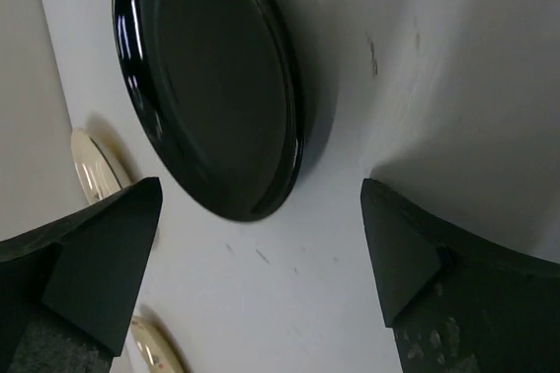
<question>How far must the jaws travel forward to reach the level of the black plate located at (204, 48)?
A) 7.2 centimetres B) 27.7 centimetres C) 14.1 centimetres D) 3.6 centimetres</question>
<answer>A</answer>
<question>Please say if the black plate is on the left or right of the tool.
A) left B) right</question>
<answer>A</answer>
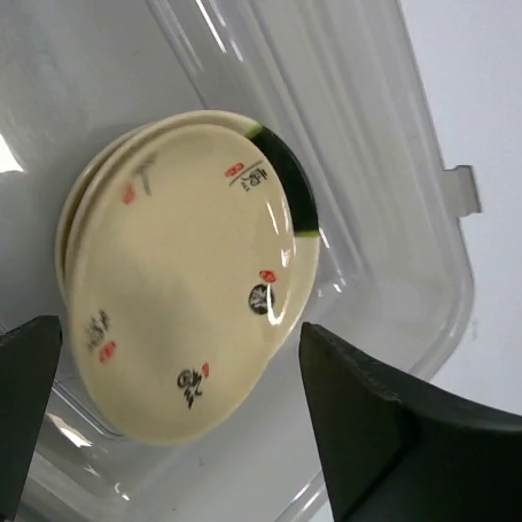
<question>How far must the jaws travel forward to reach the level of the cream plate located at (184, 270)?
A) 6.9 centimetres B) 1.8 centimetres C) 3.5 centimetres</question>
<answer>A</answer>
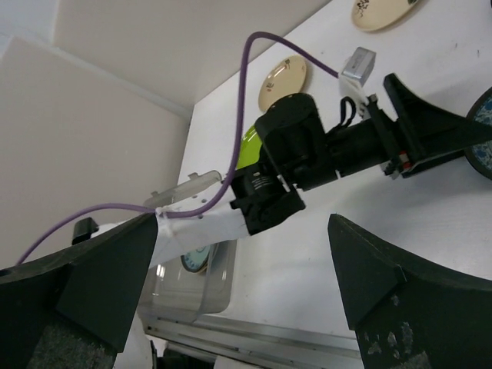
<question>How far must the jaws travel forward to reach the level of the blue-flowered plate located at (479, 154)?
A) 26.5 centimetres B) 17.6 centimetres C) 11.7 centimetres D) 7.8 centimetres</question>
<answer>B</answer>
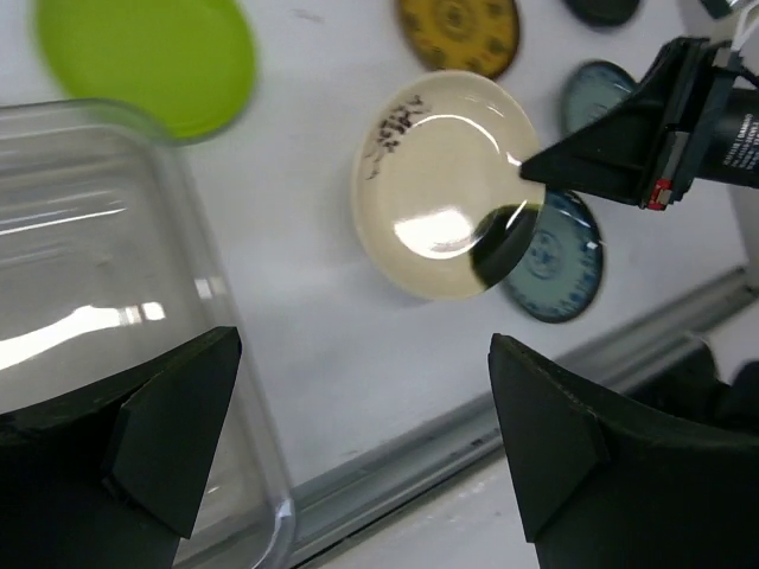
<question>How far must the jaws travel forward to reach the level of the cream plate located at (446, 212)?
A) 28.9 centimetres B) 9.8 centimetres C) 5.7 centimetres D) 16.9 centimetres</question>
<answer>D</answer>
